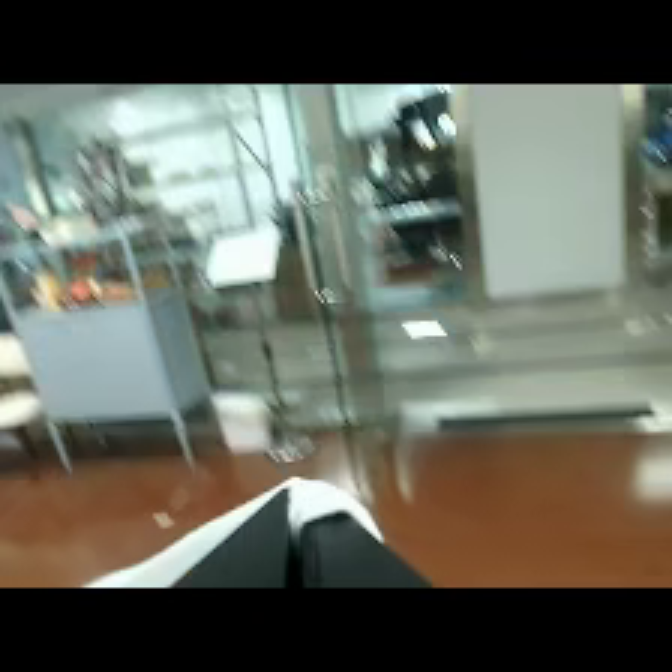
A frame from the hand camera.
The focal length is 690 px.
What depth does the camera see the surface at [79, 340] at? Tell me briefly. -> 3.14 m from the camera.
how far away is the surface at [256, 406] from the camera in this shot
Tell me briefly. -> Its depth is about 3.14 m.
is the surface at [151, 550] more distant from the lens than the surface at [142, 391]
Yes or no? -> No.
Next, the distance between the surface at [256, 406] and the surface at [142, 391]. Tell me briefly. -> The distance is about 0.53 m.
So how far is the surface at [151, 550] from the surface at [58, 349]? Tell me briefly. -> I'd say 1.22 m.
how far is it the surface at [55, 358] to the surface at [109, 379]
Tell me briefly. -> Just about 0.28 m.
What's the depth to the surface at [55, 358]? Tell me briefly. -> Maybe 3.22 m.
